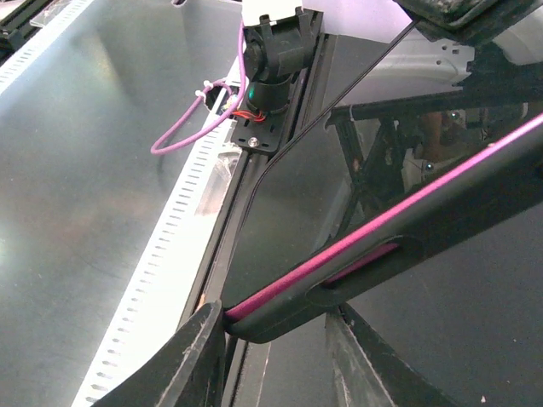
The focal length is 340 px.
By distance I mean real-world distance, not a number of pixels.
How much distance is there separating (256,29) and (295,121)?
0.16 meters

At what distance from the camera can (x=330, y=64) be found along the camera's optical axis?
0.61 meters

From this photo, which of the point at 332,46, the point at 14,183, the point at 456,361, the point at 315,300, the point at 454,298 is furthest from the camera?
the point at 332,46

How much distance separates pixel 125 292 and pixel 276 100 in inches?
12.79

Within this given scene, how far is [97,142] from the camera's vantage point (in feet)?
1.58

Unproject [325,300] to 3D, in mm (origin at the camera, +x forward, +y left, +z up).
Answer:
(79, -13, -23)

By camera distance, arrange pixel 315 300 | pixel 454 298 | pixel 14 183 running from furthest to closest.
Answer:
pixel 14 183 > pixel 454 298 > pixel 315 300

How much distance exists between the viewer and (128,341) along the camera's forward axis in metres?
0.35

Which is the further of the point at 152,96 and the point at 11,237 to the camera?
the point at 152,96

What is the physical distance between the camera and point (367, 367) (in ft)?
0.20

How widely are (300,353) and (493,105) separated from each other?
332 mm

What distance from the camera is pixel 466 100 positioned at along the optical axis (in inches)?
3.32

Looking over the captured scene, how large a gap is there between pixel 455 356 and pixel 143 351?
332mm

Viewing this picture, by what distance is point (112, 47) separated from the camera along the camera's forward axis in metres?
0.60

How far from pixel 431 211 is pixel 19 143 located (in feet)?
1.90

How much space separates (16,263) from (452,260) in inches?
20.69

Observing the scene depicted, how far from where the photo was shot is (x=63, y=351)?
0.34m

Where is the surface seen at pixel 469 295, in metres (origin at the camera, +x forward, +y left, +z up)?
(0.394, -0.234, -0.110)

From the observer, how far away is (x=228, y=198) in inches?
17.52

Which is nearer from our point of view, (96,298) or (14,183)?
(96,298)

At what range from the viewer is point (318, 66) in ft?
2.00

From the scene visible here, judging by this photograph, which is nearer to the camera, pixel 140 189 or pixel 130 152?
pixel 140 189

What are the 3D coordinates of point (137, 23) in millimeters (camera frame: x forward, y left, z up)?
(644, 261, 352)
